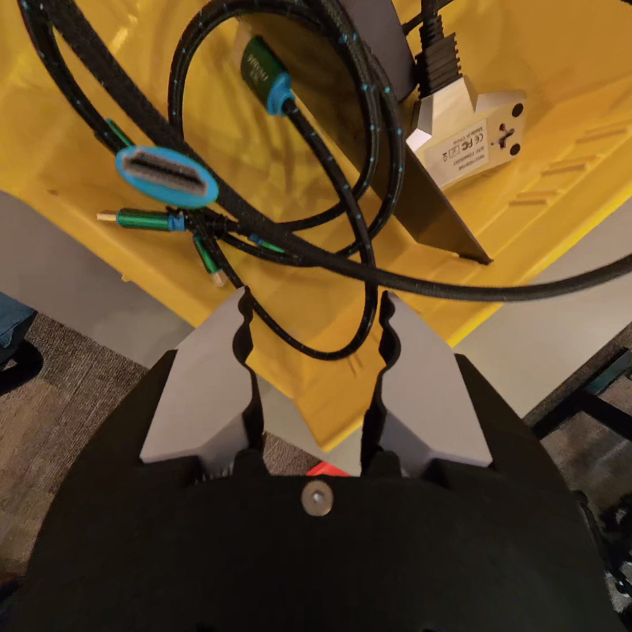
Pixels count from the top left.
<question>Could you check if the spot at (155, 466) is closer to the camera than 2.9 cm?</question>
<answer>Nope</answer>
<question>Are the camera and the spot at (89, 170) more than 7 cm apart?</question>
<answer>Yep</answer>
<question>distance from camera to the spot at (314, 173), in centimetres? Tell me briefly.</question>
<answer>Maybe 19.0 cm.</answer>
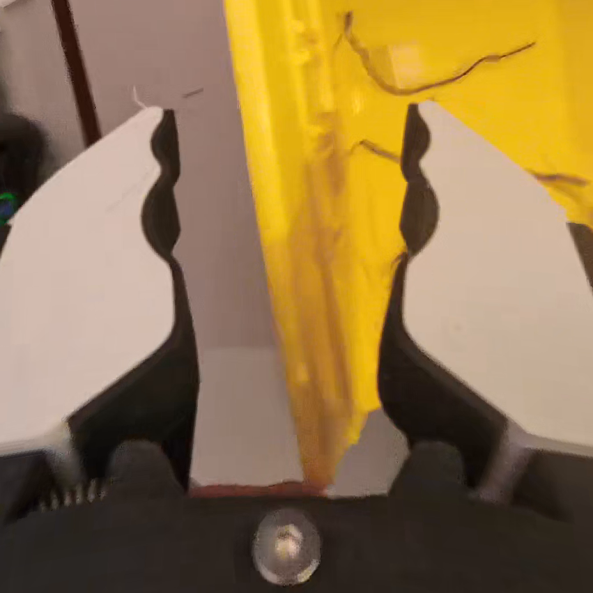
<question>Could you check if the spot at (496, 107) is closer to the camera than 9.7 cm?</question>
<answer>Nope</answer>
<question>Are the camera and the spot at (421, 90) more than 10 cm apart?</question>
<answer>Yep</answer>
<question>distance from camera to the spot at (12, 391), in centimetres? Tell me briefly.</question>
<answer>Maybe 7.0 cm.</answer>
